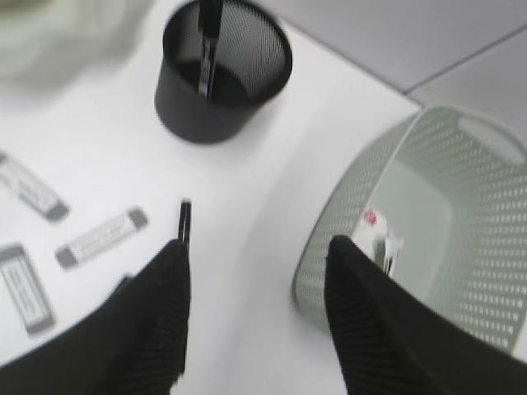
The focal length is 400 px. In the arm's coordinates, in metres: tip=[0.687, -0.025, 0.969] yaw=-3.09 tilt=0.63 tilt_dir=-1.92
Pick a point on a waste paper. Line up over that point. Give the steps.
Waste paper: at (380, 239)
Going straight down, the gripper lands at: (184, 252)
Offset right in the image ≈ 0.166 m
Offset up in the image ≈ 0.009 m
Image right, in the arm's axes = (cos(yaw), sin(yaw)) = (cos(-3.09), sin(-3.09)) = (-0.999, -0.052)
Image up, in the arm's axes = (-sin(yaw), cos(yaw)) = (0.052, -0.999)
Move = offset right * image right + offset up * image up = 0.166 * (-0.999, -0.052) + 0.009 * (0.052, -0.999) = (-0.165, -0.018) m
Goal = tip + move = (0.687, -0.025) + (-0.165, -0.018) = (0.522, -0.043) m
Distance to move = sqrt((-0.165)^2 + (-0.018)^2) = 0.166 m
Lined up before moving (within 0.02 m)? 0.166 >= 0.02, so no
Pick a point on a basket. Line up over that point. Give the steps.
Basket: at (428, 221)
Going straight down, the gripper lands at: (184, 252)
Offset right in the image ≈ 0.231 m
Offset up in the image ≈ 0.025 m
Image right, in the arm's axes = (cos(yaw), sin(yaw)) = (cos(-3.09), sin(-3.09)) = (-0.999, -0.052)
Image up, in the arm's axes = (-sin(yaw), cos(yaw)) = (0.052, -0.999)
Move = offset right * image right + offset up * image up = 0.231 * (-0.999, -0.052) + 0.025 * (0.052, -0.999) = (-0.229, -0.037) m
Goal = tip + move = (0.687, -0.025) + (-0.229, -0.037) = (0.458, -0.062) m
Distance to move = sqrt((-0.229)^2 + (-0.037)^2) = 0.232 m
Lined up before moving (within 0.02 m)? 0.232 >= 0.02, so no
